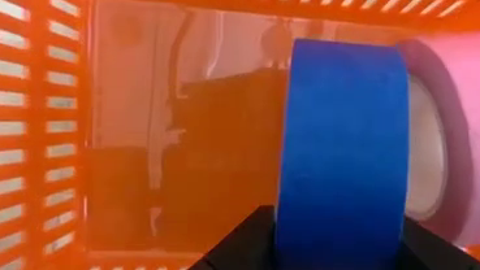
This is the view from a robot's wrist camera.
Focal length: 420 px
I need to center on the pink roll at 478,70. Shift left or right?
Looks like right.

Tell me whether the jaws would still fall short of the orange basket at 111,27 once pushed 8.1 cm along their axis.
nope

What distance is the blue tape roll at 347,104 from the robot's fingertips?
Distance is 3.9 cm.

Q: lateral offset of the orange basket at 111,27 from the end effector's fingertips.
Roughly 6.7 cm left.

